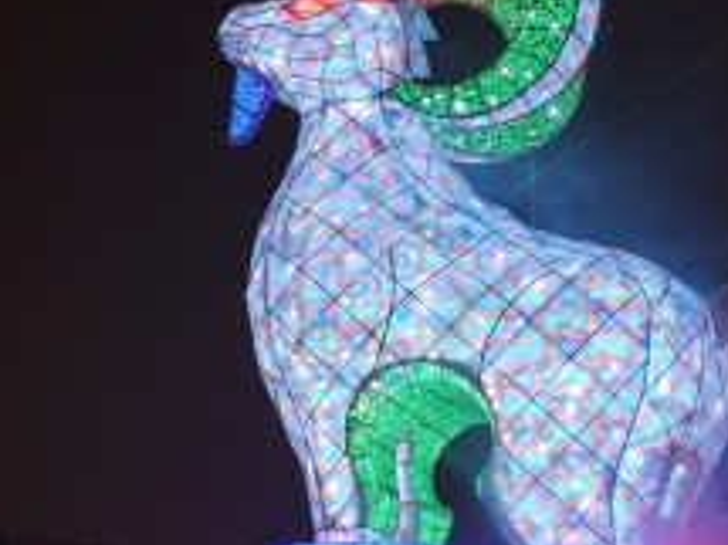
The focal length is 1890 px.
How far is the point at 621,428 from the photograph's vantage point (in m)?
28.2

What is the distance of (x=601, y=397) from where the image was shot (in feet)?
92.4

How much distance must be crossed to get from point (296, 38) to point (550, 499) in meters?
8.14

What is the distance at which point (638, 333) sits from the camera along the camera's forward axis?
28.5 meters

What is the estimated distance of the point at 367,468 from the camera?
96.0ft

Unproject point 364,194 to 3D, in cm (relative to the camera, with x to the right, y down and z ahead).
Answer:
(-1, -119, 2929)

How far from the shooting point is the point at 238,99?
102ft

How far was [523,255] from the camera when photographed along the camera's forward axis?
28982 mm

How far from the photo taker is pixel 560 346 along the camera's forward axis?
28.2 m

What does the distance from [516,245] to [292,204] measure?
3.53 metres

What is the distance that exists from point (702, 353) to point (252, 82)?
27.4 ft

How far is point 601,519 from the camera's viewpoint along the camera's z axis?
92.5 ft

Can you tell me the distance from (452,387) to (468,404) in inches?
26.3

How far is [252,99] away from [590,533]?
889 cm

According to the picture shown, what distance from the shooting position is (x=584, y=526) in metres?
28.1

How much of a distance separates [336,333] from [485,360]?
2297mm

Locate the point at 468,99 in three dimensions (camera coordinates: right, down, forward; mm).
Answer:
(1681, -2783, 31132)

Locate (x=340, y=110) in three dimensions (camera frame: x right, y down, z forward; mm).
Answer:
(-384, -2540, 29924)
